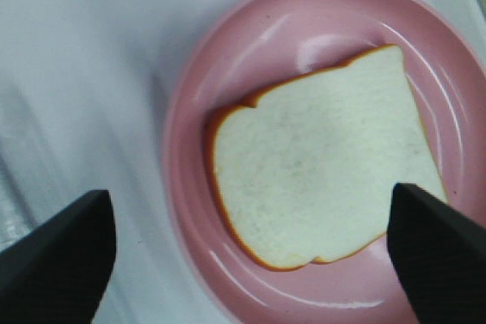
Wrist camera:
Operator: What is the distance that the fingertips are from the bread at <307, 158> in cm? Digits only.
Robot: 11.4
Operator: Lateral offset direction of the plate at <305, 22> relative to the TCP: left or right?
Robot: right
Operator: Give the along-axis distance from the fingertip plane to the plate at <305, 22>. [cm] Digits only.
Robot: 15.4
